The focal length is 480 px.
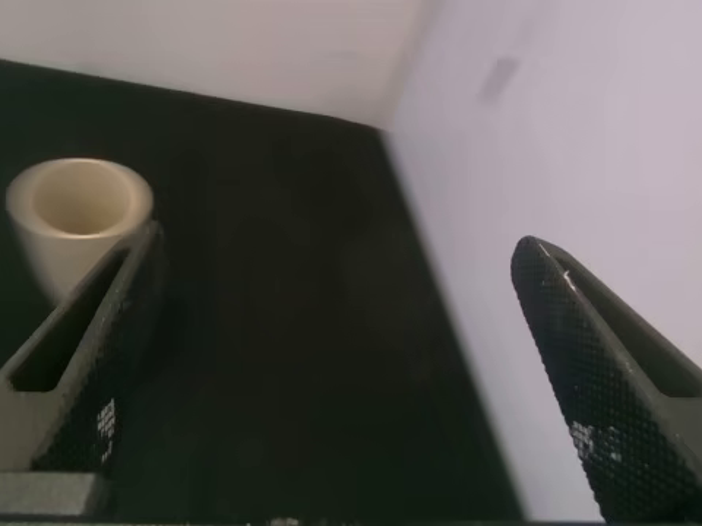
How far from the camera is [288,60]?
2.035 ft

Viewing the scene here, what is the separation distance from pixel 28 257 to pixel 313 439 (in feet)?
0.91

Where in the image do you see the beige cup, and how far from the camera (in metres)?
(76, 216), 0.341 metres

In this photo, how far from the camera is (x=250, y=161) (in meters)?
0.55

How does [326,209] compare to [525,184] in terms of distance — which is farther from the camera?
[326,209]

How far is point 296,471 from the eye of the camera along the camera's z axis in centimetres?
34.3

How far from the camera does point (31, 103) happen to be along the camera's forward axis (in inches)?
18.88

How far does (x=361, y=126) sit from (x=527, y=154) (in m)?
0.29

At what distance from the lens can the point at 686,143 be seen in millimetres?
341

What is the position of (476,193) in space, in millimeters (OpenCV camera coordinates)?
(133, -74, 524)

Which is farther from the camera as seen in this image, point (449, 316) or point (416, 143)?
point (416, 143)

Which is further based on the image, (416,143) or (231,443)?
(416,143)

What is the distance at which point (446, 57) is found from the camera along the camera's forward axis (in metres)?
0.59

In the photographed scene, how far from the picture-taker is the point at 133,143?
1.629 ft

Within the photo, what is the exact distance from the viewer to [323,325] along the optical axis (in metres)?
0.44

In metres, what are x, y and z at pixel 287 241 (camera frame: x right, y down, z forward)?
(-0.066, -0.022, 0.487)

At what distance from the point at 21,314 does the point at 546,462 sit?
1.434 ft

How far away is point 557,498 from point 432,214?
323mm
